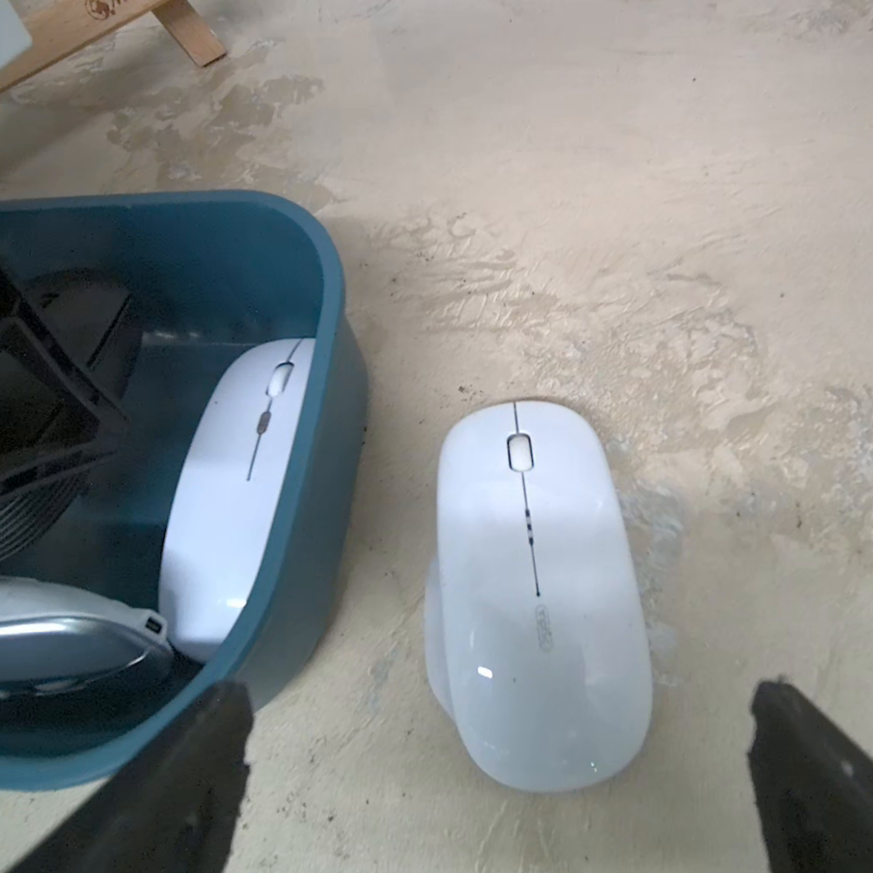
1. distance from camera to the white mouse @ 540,676 in cm?
about 15.6 cm
2. How far should the hand move laterally to line up with the white mouse @ 540,676 in cm?
1.0 cm to the right
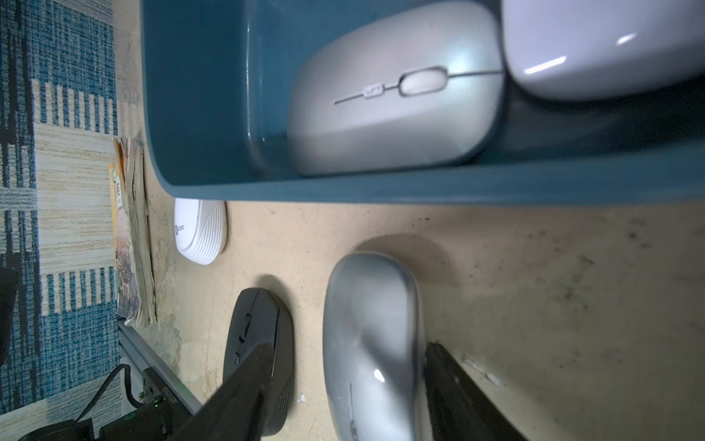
3. distance from camera to the white mouse @ 199,216 in cm?
about 20.7 cm
4. How far should the hand move laterally to line up with the silver mouse @ 397,94 in cm?
1.7 cm to the right
